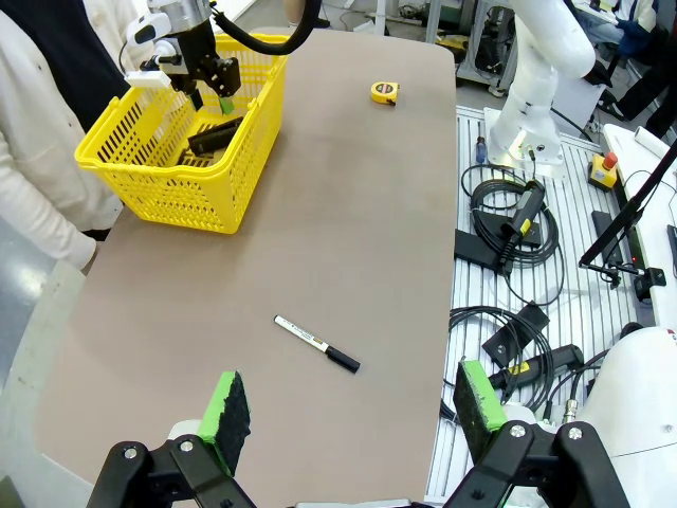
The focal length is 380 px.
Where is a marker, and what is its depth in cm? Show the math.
Location: (344, 360)
Edges: (274, 317), (358, 369)
Span in pixels = sqrt((358 - 274)^2 + (369 - 317)^2) = 99 px
Actual span: about 13.8 cm
Distance = focal length * actual span / span in pixels = 380 * 13.8 / 99 = 53.0 cm
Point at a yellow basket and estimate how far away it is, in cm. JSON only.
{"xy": [134, 147], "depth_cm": 57.3}
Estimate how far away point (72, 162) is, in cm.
57.0
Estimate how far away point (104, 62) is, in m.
0.535
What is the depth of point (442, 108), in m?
0.791
